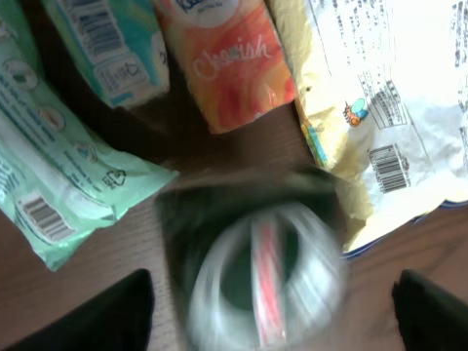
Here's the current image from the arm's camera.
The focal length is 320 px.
(1) The green packet @ (64, 184) — how far ahead of the fingertips along the approach axis?
A: 10.6 cm
B: 1.3 cm
C: 5.2 cm
D: 2.6 cm
Solution: C
(2) Please say whether the green packet @ (64, 184) lies to the right of the robot's hand.
A: Yes
B: No
Solution: B
(3) Robot, how far forward along the gripper's pointing direction is the orange packet @ (217, 30) from your fingertips?
A: 9.8 cm
B: 5.9 cm
Solution: A
